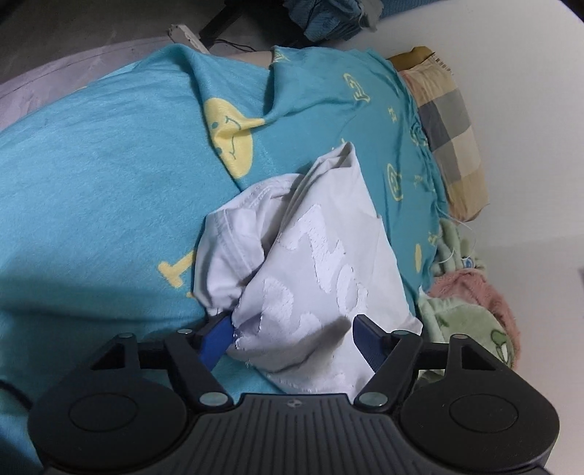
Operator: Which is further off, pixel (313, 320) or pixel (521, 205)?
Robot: Of the two, pixel (313, 320) and pixel (521, 205), the farther is pixel (521, 205).
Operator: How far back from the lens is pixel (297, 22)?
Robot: The distance from the camera to pixel (297, 22) is 71.2 centimetres.
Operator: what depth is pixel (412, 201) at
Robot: The range from the camera to pixel (412, 201) is 58.2 centimetres.
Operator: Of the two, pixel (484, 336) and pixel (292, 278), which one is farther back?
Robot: Between pixel (484, 336) and pixel (292, 278), the one lying at greater depth is pixel (484, 336).
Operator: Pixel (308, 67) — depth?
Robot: The range from the camera to pixel (308, 67) is 32.9 centimetres.
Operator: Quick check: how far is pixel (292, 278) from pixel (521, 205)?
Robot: The straight-line distance between pixel (292, 278) and pixel (521, 205) is 150.8 centimetres.
